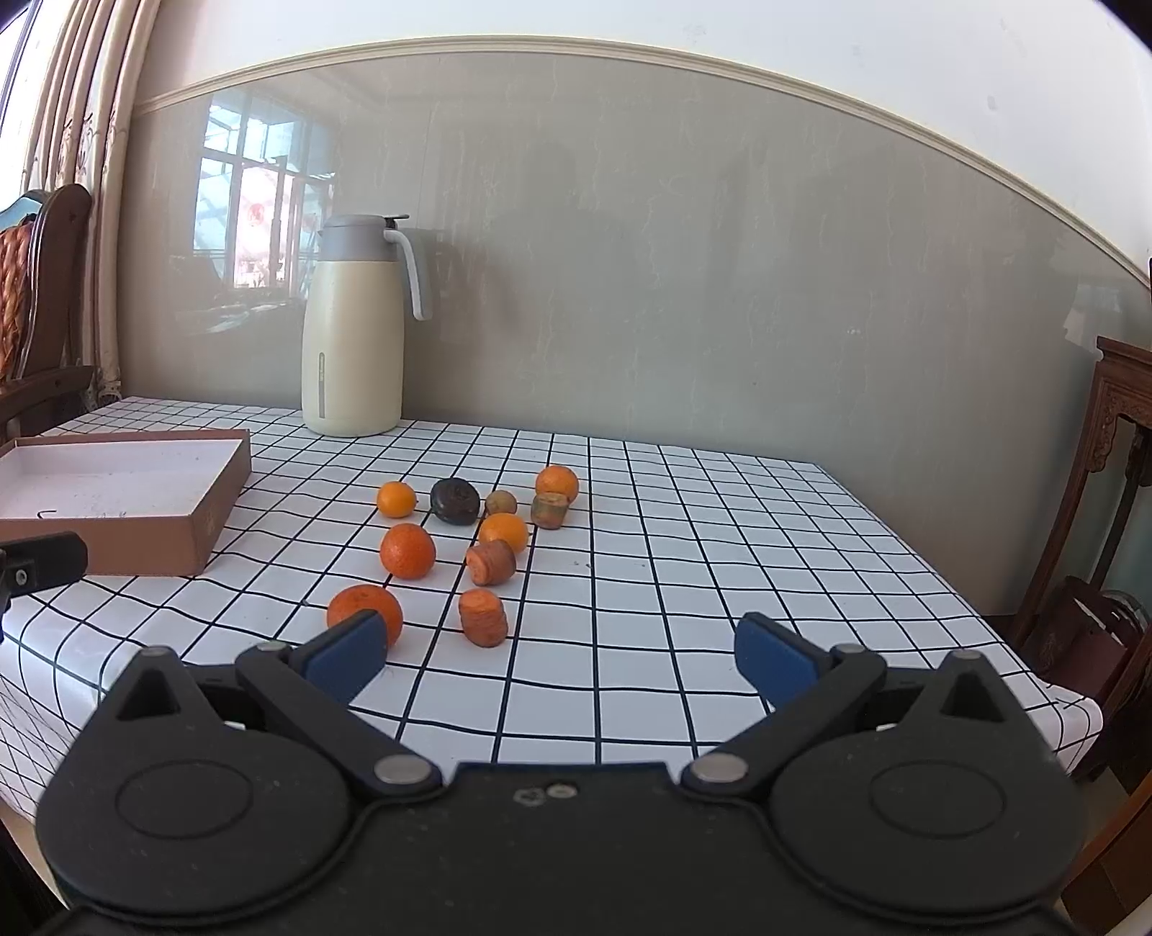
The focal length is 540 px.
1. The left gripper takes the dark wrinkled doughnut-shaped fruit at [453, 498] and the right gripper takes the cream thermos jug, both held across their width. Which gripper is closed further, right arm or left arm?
left arm
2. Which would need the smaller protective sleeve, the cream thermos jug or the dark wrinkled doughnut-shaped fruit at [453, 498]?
the dark wrinkled doughnut-shaped fruit
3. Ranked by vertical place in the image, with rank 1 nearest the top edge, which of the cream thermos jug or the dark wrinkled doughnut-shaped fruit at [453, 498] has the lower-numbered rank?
the cream thermos jug
